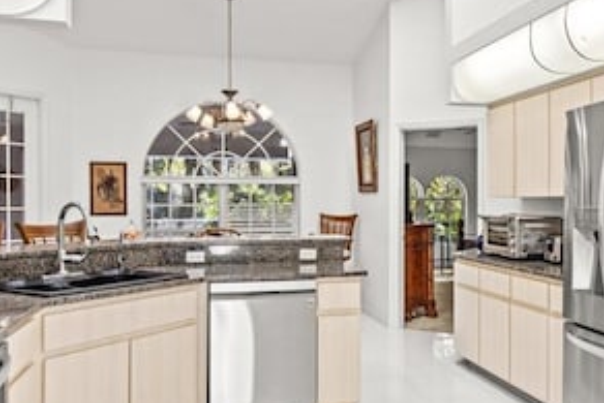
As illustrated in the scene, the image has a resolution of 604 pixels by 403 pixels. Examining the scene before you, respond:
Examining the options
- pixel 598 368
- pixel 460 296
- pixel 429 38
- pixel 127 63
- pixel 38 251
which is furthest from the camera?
pixel 127 63

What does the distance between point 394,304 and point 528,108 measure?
2.70 metres

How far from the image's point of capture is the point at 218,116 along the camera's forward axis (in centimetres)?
604

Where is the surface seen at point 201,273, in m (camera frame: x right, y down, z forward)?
(-0.53, 0.39, 3.56)

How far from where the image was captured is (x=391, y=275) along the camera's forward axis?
636 centimetres

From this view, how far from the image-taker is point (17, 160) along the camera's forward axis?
6891mm

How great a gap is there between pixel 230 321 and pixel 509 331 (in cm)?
180

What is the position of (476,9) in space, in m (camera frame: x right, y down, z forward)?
(1.29, -1.40, 4.67)

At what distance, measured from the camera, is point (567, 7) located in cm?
342

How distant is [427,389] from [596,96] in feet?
7.03

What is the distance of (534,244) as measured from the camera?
13.9 ft

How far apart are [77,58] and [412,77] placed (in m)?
3.89

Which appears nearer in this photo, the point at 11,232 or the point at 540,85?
the point at 540,85

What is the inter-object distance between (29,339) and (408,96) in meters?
4.64

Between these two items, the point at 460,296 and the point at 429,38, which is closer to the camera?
the point at 460,296

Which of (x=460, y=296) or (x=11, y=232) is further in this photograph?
(x=11, y=232)

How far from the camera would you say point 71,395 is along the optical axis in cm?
274

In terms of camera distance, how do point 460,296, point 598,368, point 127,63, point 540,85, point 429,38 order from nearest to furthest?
point 598,368 → point 540,85 → point 460,296 → point 429,38 → point 127,63

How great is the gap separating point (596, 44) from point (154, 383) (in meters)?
2.81

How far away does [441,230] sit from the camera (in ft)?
35.2

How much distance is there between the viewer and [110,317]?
2911mm

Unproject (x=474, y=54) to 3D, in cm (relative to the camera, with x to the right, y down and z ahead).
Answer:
(121, -102, 446)

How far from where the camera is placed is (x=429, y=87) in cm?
629
